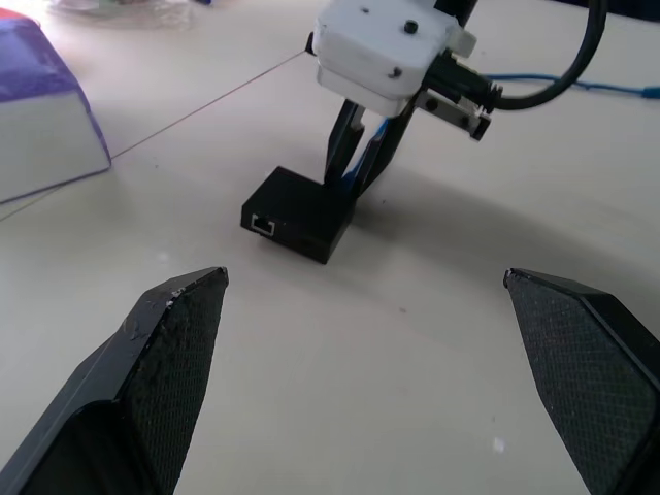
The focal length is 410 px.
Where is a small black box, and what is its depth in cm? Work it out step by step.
Pixel: (303, 216)
Edge pixels: (256, 191), (342, 231)
Apparent size = √((342 - 256)² + (231 - 191)²) = 95 px
Actual size ≈ 5.4 cm
Distance from the camera = focal length · actual size / apparent size = 410 · 5.4 / 95 = 23.3 cm
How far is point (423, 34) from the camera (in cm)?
15.8
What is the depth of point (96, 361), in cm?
6.1
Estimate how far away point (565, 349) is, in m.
0.07
